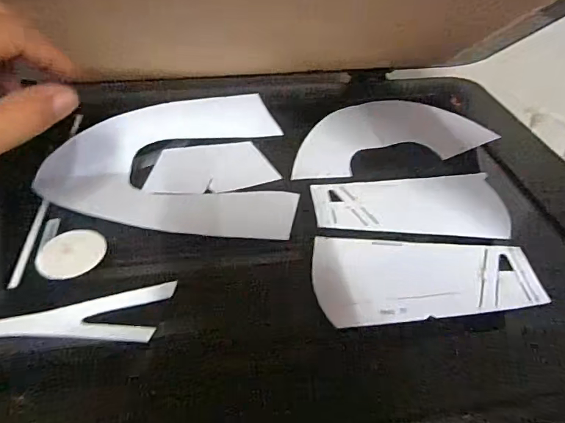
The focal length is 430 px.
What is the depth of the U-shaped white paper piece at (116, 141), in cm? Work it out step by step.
Edges: (38, 195), (298, 195)
Real size ~ 23.0 cm
Size in the image = 298 - 38 = 260 px
Distance = focal length * real size / size in the image = 430 * 23.0 / 260 = 38.0 cm
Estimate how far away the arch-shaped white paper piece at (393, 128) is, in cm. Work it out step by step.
Edges: (292, 172), (499, 136)
Real size ~ 19.8 cm
Size in the image = sqrt((499 - 292)**2 + (172 - 136)**2) = 210 px
Distance = focal length * real size / size in the image = 430 * 19.8 / 210 = 40.5 cm
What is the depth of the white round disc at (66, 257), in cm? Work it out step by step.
Edges: (36, 268), (106, 240)
Real size ~ 5.2 cm
Size in the image = sqrt((106 - 36)**2 + (268 - 240)**2) = 75 px
Distance = focal length * real size / size in the image = 430 * 5.2 / 75 = 29.8 cm
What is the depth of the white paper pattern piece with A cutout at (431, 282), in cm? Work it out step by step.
Edges: (312, 283), (548, 295)
Real size ~ 15.9 cm
Size in the image = sqrt((548 - 312)**2 + (295 - 283)**2) = 236 px
Distance = focal length * real size / size in the image = 430 * 15.9 / 236 = 29.0 cm
